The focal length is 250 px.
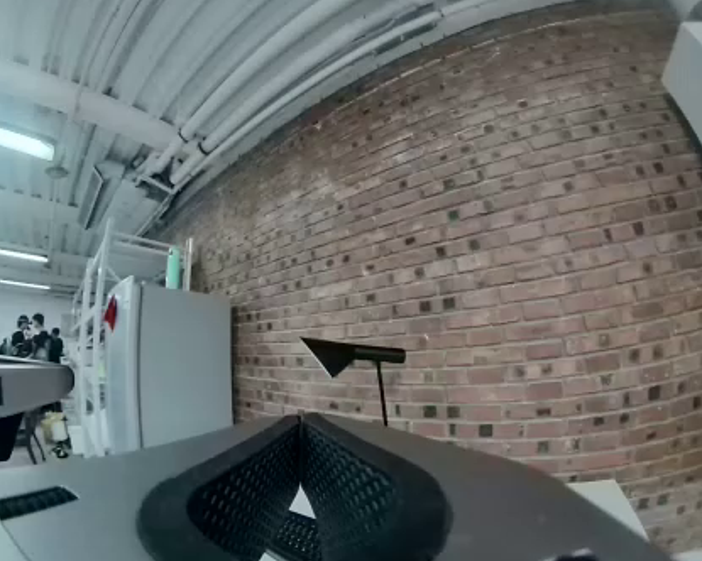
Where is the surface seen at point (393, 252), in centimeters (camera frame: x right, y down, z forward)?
(15.6, -10.2, 94.7)

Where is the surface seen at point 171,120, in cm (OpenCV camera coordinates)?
(-126.2, -119.8, 141.5)

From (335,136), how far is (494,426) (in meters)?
1.352

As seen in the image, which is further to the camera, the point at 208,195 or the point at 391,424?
the point at 208,195

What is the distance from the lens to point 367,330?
944mm

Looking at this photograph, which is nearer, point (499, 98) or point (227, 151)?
point (499, 98)

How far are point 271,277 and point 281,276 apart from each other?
0.235 feet

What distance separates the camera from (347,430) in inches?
3.54

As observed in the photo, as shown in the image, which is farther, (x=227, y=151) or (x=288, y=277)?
(x=227, y=151)

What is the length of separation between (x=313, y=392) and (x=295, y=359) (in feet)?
0.559

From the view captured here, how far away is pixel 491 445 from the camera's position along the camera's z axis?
0.677 m

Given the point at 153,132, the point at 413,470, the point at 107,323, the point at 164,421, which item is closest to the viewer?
the point at 413,470

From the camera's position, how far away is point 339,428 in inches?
3.56

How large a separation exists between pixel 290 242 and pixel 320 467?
117.9 centimetres

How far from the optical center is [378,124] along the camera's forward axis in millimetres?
1067

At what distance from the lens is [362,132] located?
1.101 meters

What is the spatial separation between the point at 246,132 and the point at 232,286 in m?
0.925

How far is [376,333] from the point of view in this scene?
925 millimetres

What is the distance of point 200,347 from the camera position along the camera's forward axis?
3.416 ft

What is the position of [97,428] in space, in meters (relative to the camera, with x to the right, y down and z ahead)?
(-1.347, 0.821, 0.856)

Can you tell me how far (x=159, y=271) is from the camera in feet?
5.225

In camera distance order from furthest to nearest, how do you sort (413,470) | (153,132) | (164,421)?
(153,132), (164,421), (413,470)

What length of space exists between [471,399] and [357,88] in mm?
1457
